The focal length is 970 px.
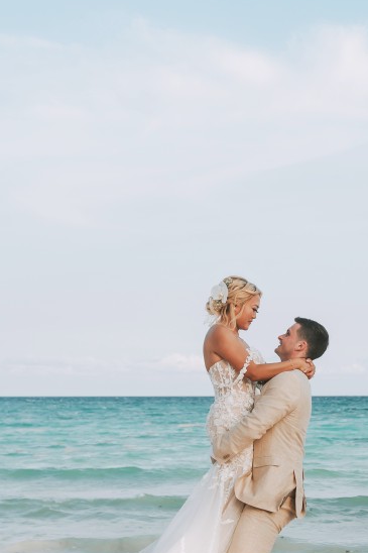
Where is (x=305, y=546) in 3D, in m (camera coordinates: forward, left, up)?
(13.32, -1.69, -3.73)

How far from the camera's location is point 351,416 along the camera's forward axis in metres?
49.6

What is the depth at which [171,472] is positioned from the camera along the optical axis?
24.4 m

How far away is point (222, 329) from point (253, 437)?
69 cm

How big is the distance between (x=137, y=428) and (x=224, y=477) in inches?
1454

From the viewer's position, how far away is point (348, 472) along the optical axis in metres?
23.0

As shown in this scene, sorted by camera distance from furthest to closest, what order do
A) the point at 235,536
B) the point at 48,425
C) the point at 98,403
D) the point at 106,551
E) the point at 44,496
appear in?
the point at 98,403 → the point at 48,425 → the point at 44,496 → the point at 106,551 → the point at 235,536

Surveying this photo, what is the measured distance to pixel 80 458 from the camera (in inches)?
1112

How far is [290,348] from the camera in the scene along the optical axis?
6.06 m

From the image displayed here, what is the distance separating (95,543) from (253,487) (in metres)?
8.76

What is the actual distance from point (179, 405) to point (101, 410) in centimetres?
1083

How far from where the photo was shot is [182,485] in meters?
21.5

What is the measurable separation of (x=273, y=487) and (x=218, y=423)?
52 centimetres

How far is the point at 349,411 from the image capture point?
185 feet

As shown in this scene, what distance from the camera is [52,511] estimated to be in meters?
17.5

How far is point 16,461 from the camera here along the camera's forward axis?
27201 millimetres

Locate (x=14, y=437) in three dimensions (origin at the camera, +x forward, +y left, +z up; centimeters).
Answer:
(3651, 624, -596)

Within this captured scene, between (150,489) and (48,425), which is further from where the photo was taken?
(48,425)

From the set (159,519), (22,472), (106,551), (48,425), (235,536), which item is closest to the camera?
(235,536)

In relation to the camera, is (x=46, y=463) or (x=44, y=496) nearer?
(x=44, y=496)

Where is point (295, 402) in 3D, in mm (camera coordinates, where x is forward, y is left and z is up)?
(5881, -686, -768)

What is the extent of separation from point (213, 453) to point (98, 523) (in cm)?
1077

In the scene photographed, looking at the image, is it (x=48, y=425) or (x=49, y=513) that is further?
(x=48, y=425)
